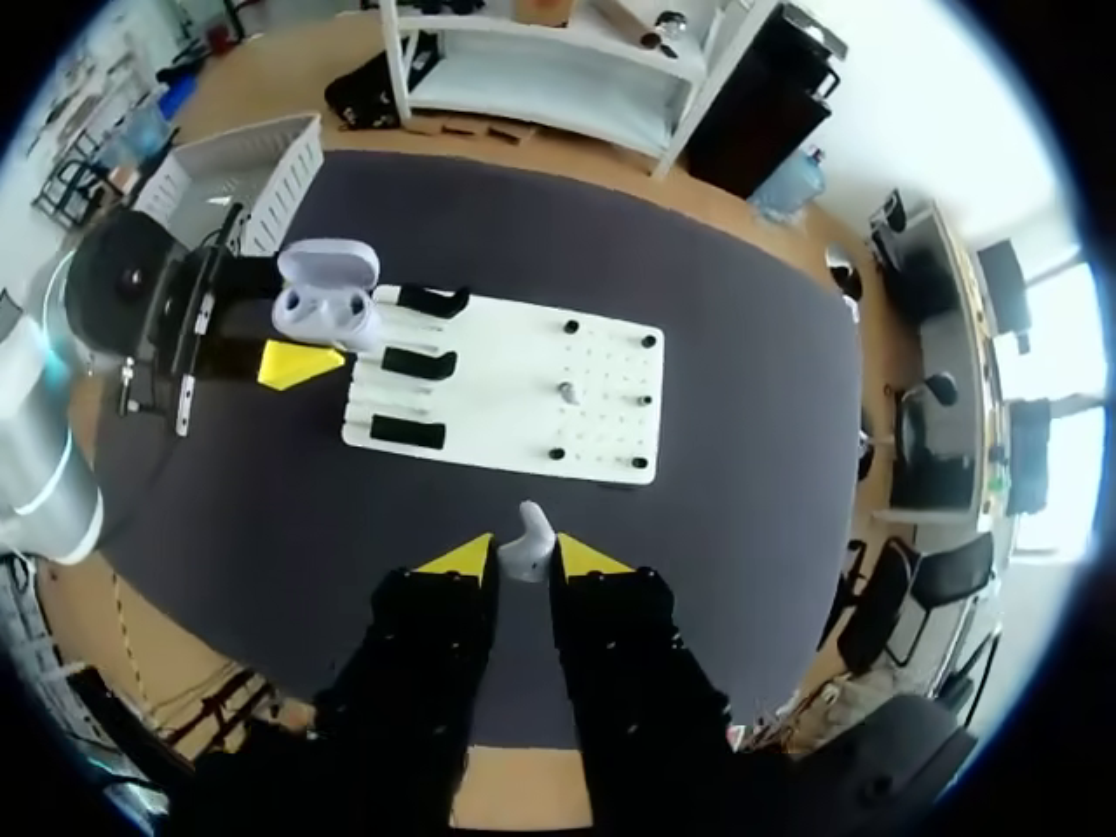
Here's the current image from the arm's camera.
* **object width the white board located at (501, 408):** 156 mm
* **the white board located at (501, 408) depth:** 331 mm
